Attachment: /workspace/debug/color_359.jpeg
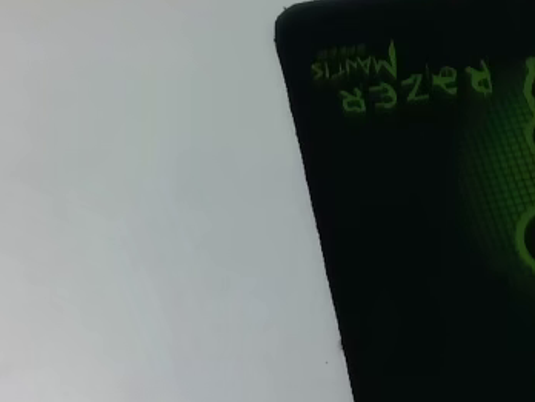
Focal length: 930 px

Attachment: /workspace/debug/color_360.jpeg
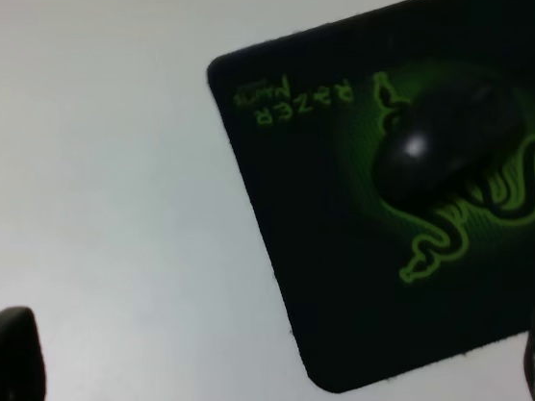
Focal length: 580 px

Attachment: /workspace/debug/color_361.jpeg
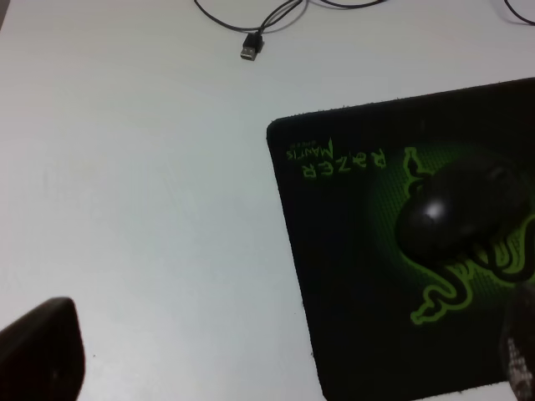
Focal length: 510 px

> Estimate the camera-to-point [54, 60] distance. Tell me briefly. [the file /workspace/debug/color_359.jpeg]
Maybe 44.0 centimeters.
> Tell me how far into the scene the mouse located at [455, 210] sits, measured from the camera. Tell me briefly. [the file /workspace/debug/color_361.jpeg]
The depth is 35.7 centimeters.
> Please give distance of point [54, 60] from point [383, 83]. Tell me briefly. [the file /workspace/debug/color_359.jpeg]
Close to 15.4 centimeters.
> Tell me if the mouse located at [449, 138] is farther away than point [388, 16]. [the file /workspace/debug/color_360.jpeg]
No
